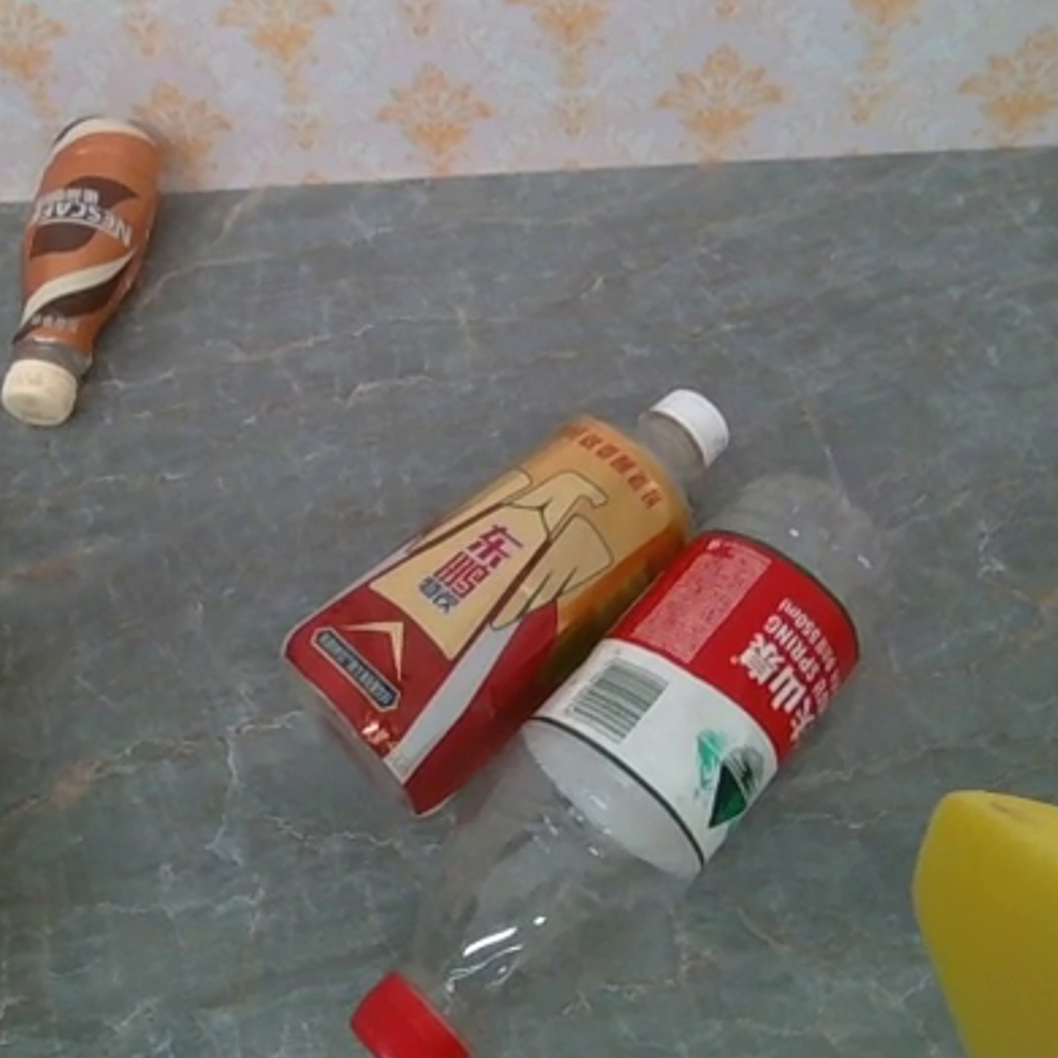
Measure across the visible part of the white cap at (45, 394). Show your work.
Actual span ≈ 3.1 cm
Edges: (7, 382), (73, 404)
Apparent span = √((73 - 7)² + (404 - 382)²) = 70 px
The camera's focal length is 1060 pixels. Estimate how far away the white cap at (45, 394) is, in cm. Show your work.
Depth = focal length × actual span / apparent span = 1060 × 3.1 / 70 = 46.9 cm
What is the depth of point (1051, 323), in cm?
45.4
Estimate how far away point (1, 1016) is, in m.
0.341
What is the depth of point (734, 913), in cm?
32.9
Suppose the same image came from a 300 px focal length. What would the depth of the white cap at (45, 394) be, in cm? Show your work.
Depth = focal length × actual span / apparent span = 300 × 3.1 / 70 = 13.3 cm
